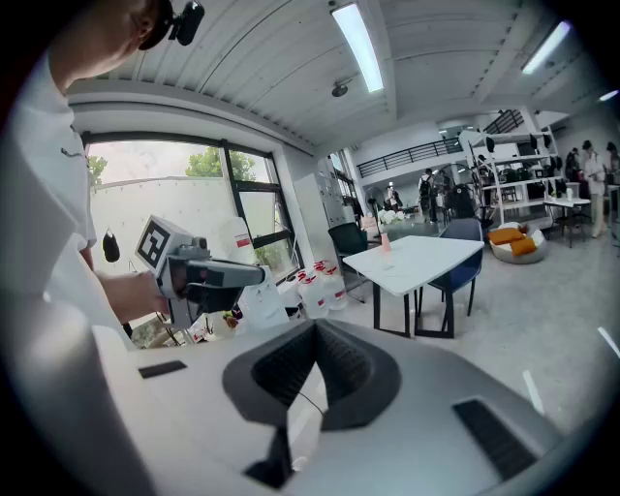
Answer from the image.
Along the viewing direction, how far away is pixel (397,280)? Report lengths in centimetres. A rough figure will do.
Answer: 58 cm
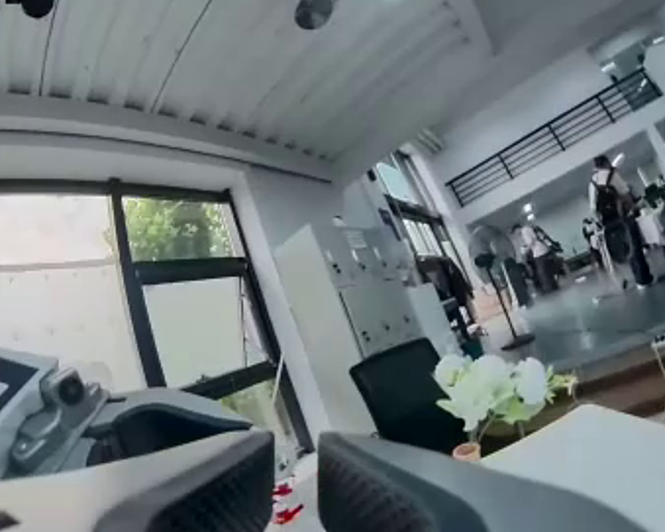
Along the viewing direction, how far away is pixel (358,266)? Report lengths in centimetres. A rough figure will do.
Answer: 204 cm
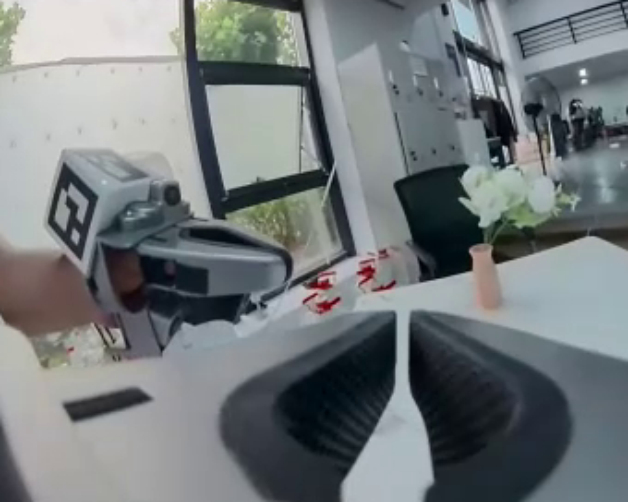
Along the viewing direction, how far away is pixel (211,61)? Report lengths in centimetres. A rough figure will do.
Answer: 156 cm
